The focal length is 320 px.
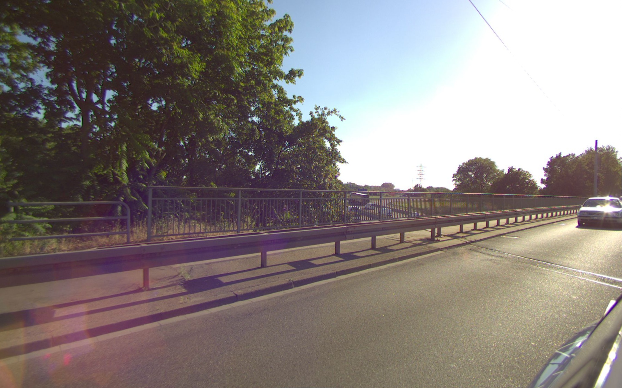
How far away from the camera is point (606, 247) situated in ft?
28.3

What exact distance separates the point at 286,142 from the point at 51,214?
9343 millimetres

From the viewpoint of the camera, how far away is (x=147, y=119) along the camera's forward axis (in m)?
9.30

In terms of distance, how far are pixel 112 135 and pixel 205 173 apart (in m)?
4.80

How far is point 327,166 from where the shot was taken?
15.0 metres

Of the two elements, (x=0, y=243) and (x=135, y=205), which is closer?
(x=0, y=243)

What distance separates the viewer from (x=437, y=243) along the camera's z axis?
8.63m

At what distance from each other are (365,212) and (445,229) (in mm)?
3020

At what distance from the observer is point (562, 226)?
1404cm

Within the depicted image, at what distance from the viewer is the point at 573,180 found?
65.1 m

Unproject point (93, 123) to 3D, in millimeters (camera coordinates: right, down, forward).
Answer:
(-5326, -1603, 8045)

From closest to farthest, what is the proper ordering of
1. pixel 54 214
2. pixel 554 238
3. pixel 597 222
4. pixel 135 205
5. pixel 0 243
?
pixel 0 243 → pixel 54 214 → pixel 135 205 → pixel 554 238 → pixel 597 222

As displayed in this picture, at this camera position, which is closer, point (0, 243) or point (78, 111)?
point (0, 243)

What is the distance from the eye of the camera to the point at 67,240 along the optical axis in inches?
276

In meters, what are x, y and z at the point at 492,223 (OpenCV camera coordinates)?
(8.09, 1.39, 14.01)

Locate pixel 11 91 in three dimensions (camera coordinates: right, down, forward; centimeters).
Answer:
(-793, -255, 864)

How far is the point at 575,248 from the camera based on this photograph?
28.4 ft

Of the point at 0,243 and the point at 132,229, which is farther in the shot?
the point at 132,229

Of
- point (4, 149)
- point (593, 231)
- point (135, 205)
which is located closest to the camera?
point (135, 205)

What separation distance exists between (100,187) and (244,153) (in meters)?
10.4

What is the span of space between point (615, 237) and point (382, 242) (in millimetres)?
8480

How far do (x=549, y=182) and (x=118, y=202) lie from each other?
8356 cm

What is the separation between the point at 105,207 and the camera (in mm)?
9319
